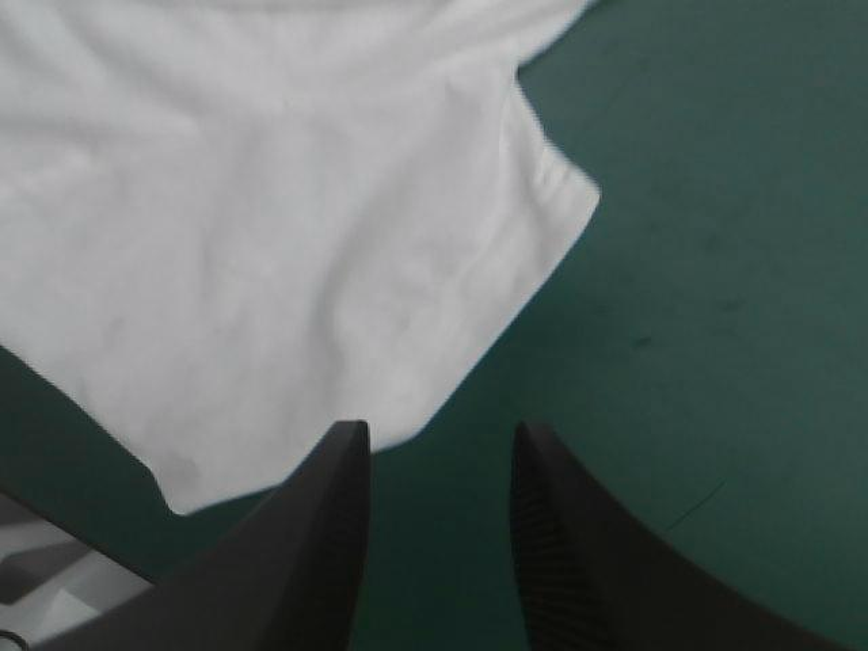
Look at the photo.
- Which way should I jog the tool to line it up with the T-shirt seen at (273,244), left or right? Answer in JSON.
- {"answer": "left"}
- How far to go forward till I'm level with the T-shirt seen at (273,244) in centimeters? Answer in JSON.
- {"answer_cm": 13.2}
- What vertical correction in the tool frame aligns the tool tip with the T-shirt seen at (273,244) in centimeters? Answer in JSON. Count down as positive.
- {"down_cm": -0.3}
